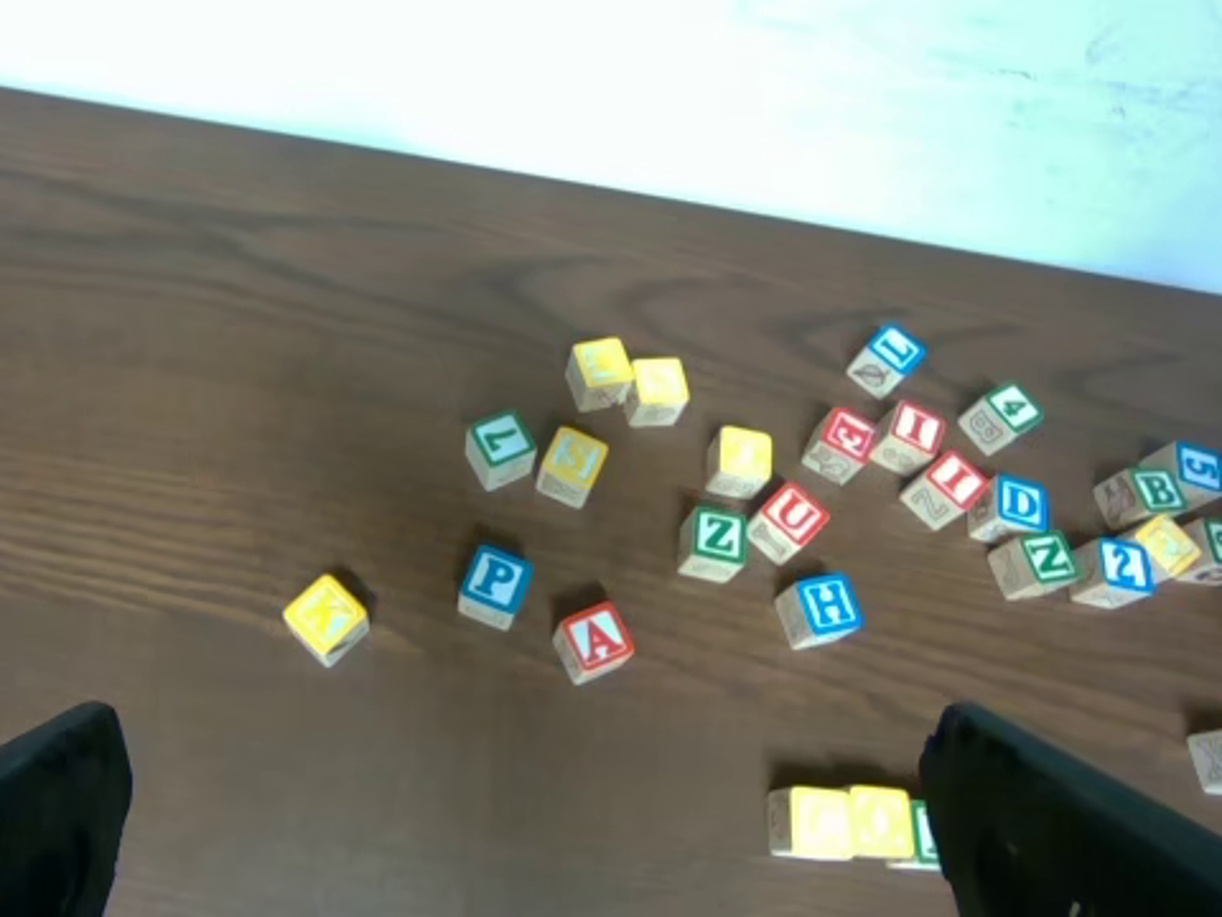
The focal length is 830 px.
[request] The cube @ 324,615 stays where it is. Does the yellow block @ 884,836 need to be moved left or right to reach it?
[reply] Left.
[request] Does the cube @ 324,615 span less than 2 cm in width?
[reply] Nope.
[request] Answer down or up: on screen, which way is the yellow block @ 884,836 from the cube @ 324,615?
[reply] Down.
